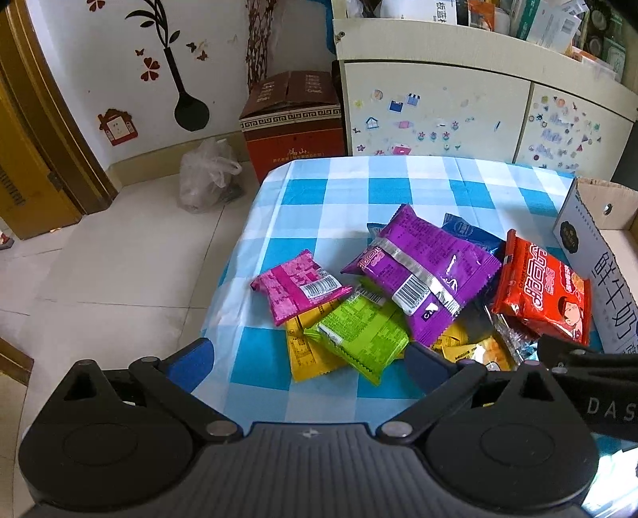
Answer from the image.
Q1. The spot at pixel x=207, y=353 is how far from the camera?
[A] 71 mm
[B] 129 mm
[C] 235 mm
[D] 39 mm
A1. [B]

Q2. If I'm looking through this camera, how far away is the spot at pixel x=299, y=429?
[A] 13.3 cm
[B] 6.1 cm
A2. [B]

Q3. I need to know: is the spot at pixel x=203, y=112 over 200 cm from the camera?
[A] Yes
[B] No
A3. [B]

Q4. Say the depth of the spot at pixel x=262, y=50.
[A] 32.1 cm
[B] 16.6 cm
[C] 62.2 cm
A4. [C]

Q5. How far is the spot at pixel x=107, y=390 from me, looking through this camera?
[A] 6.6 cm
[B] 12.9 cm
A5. [A]

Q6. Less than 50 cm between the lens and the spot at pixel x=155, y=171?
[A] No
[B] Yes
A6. [A]

